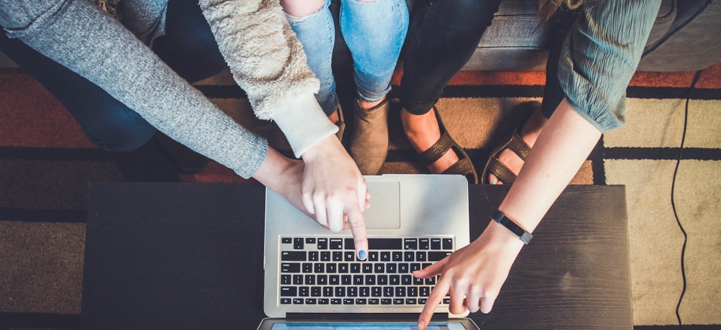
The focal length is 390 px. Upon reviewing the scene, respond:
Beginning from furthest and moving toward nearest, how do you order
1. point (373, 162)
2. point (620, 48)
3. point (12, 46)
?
point (373, 162) > point (12, 46) > point (620, 48)

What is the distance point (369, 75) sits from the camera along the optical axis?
89 cm

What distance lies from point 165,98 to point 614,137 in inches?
50.7

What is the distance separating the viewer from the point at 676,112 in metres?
1.25

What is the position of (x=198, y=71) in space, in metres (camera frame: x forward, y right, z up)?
(0.92, -0.39, 0.22)

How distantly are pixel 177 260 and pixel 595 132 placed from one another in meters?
0.72

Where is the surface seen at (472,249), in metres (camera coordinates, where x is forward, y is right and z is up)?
(0.60, 0.18, -0.13)

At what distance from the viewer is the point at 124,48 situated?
571 mm

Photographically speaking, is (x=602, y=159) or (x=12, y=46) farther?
(x=602, y=159)

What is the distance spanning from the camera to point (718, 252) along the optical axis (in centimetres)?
120

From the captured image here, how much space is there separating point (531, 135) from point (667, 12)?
0.43 meters

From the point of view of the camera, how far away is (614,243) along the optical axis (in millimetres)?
665

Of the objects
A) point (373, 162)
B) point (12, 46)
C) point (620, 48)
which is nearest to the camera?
point (620, 48)

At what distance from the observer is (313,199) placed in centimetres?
60

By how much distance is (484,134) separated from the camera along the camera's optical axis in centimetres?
125

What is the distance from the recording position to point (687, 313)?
1.17m

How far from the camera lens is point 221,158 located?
622mm

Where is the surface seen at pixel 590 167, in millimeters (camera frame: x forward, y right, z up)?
(1221, 729, -8)

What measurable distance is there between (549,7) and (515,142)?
0.44m

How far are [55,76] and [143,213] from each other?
32cm

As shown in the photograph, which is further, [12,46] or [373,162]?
[373,162]

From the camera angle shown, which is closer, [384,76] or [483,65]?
[384,76]

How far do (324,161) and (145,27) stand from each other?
463mm
